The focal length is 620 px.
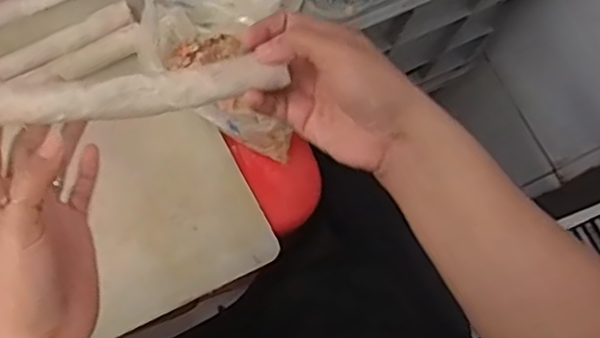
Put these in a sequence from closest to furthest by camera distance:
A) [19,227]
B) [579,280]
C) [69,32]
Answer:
[19,227], [579,280], [69,32]

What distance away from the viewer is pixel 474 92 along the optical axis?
109.5 cm

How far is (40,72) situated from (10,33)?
73 millimetres

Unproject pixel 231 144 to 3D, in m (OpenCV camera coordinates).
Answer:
(-0.075, -0.025, 0.646)

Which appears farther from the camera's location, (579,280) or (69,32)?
(69,32)

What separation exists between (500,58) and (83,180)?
0.780m

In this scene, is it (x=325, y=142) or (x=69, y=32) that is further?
(x=69, y=32)

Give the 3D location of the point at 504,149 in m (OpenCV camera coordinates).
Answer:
(0.314, -0.029, 1.091)

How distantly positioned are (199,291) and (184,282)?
0.056 ft

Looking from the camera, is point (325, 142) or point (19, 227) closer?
point (19, 227)

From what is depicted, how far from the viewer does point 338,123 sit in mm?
448

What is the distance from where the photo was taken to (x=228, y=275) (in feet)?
1.953

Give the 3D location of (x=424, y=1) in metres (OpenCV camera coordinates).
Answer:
(0.125, -0.179, 0.716)

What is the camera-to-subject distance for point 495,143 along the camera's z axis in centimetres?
109.9

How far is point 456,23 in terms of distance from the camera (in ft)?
2.805

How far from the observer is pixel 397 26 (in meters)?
0.743

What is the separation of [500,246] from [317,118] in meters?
0.145

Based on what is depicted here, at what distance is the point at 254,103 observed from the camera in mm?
436

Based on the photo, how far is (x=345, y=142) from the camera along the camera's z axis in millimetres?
448

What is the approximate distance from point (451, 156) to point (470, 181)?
0.020m

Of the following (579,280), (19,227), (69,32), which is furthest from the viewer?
(69,32)

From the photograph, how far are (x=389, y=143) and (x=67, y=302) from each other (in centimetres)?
23.3

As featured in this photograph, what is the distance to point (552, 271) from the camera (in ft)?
1.412
